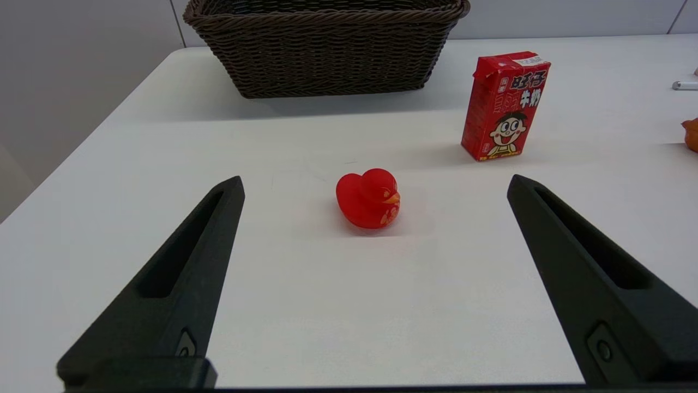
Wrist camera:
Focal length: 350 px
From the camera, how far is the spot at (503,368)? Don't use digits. eighteen centimetres
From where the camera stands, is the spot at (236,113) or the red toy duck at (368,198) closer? the red toy duck at (368,198)
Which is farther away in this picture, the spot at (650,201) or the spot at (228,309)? the spot at (650,201)
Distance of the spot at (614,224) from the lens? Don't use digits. twenty-six centimetres
